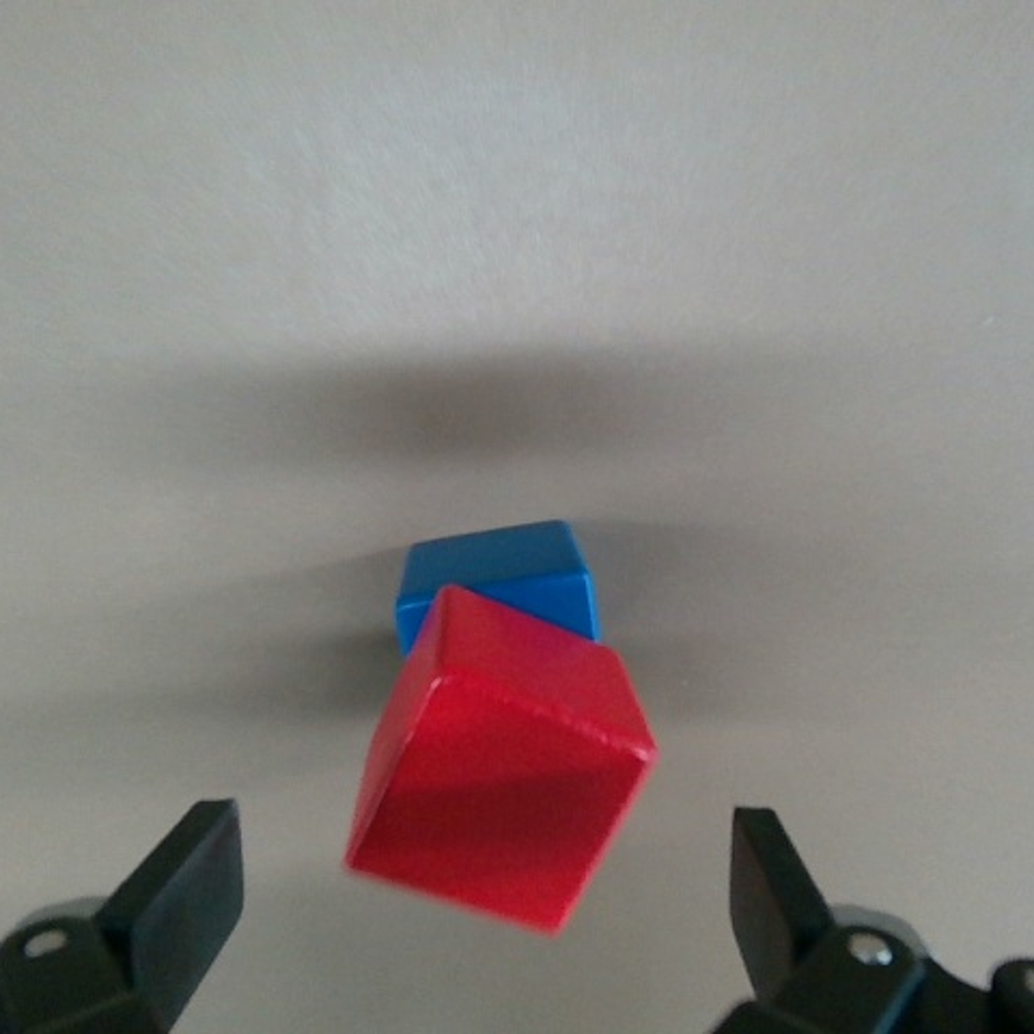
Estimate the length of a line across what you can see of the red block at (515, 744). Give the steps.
Physical size ≈ 6.7 cm
Endpoints: (452, 902), (562, 629)
Size in pixels = √((562 - 452)² + (902 - 629)²) = 294 px
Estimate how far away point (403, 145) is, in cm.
22.3
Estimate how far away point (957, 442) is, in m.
0.26
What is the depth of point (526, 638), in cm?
19.5
